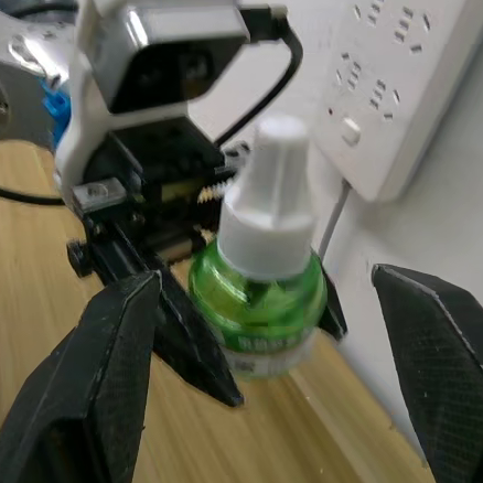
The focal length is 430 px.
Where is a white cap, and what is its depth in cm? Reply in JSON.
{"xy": [266, 232], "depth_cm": 11.2}
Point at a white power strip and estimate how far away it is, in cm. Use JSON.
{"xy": [412, 29], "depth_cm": 22.9}
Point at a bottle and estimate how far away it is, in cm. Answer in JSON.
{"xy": [256, 281], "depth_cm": 12.4}
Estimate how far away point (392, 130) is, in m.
0.256
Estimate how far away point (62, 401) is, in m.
0.061
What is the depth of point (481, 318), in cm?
7.2
